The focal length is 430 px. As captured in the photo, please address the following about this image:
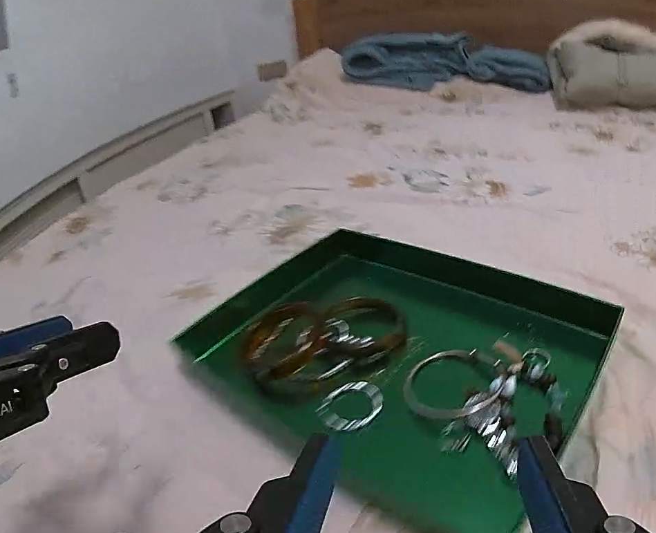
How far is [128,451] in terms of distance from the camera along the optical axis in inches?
11.53

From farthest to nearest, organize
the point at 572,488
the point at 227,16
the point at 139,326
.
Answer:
the point at 227,16 → the point at 139,326 → the point at 572,488

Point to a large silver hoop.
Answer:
(418, 397)

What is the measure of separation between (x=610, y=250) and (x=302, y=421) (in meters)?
0.358

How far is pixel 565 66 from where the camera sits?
1.024 meters

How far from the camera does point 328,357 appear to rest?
0.332m

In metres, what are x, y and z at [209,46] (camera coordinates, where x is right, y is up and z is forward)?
(-0.643, 1.095, 1.878)

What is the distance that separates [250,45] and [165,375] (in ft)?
6.560

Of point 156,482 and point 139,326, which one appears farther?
point 139,326

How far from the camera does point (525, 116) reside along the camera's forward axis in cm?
96.9

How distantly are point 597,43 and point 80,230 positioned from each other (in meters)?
1.461

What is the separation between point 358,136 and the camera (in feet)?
3.180

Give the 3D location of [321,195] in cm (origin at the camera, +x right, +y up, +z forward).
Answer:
(-1.2, 11.2, 66.7)

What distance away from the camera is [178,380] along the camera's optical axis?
351 millimetres

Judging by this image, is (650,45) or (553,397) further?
(650,45)

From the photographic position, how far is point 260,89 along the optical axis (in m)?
2.047

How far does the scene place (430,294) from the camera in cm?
38.2

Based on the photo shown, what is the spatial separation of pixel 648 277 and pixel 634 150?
1.755 feet
